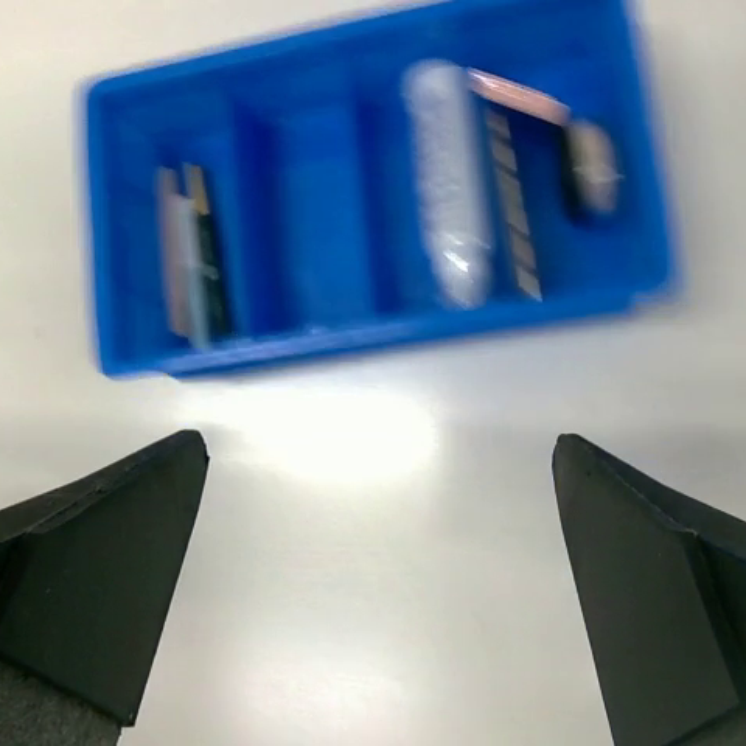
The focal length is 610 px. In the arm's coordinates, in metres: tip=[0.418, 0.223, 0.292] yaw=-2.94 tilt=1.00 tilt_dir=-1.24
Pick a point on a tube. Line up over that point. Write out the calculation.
Tube: at (451, 187)
Where the gripper would land: (472, 441)
Error right in the image ≈ -0.007 m
Error up in the image ≈ 0.157 m
Image right, in the arm's axes = (cos(yaw), sin(yaw)) = (cos(-2.94), sin(-2.94)) = (-0.980, -0.200)
Image up, in the arm's axes = (-sin(yaw), cos(yaw)) = (0.200, -0.980)
Move = error right * image right + error up * image up = -0.007 * (-0.980, -0.200) + 0.157 * (0.200, -0.980) = (0.038, -0.152) m
Target = tip + move = (0.418, 0.223) + (0.038, -0.152) = (0.456, 0.071) m
Distance to move = sqrt(0.038^2 + (-0.152)^2) = 0.157 m
Lined up before the move (within 0.02 m)? 0.157 >= 0.02, so no
